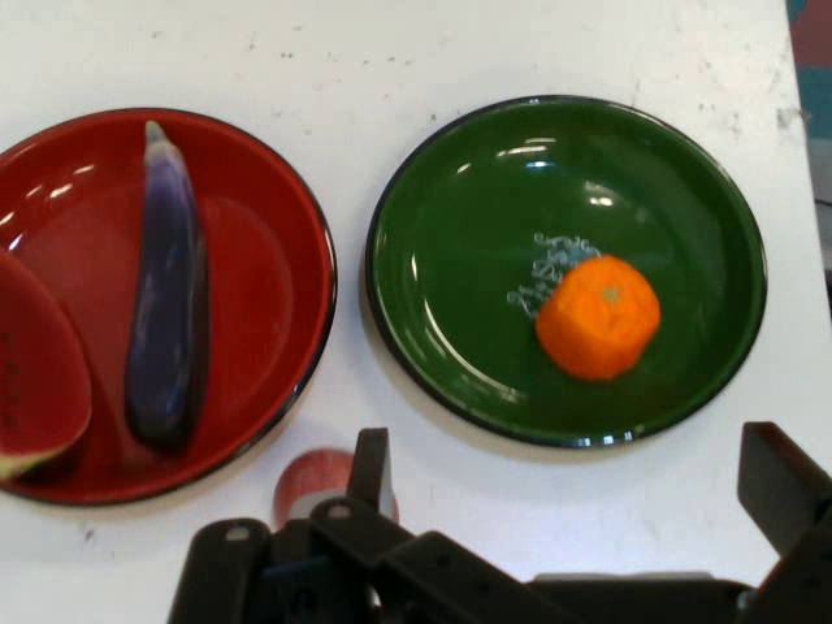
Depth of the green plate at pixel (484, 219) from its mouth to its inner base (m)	0.03 meters
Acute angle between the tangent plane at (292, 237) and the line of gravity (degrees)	41 degrees
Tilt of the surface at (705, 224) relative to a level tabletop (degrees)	37 degrees
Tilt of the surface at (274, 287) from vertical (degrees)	84 degrees
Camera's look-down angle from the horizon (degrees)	67 degrees
